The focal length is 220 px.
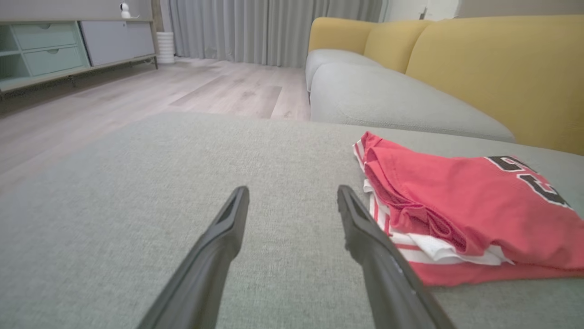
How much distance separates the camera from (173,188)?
0.758ft

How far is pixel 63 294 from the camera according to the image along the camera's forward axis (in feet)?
0.469

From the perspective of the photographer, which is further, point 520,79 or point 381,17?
point 381,17

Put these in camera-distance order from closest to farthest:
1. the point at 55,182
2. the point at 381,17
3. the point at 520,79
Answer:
the point at 55,182
the point at 520,79
the point at 381,17

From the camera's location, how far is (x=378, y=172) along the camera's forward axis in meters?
0.226

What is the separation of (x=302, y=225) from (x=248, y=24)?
146.70 inches

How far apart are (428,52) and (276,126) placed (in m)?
1.306

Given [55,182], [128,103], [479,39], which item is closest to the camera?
[55,182]

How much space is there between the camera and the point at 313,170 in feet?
0.892

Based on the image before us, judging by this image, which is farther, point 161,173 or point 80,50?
point 80,50

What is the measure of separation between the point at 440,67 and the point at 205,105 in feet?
4.758

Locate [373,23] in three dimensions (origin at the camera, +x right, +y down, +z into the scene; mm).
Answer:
(898, -1662, 2421)

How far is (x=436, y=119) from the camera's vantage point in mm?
620

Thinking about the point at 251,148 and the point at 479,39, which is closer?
the point at 251,148

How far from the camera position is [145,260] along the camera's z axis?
167 millimetres

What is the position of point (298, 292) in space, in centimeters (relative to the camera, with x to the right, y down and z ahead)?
(0.4, 8.3, 15.7)

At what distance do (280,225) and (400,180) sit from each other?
125 mm

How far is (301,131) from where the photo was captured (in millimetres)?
374

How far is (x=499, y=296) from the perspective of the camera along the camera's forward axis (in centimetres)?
16.1

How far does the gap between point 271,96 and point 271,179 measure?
182.8cm

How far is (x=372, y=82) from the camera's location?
2.854 feet

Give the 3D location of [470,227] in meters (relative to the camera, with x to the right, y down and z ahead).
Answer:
(0.131, 0.039, 0.161)

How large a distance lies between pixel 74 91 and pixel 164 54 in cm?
136.0
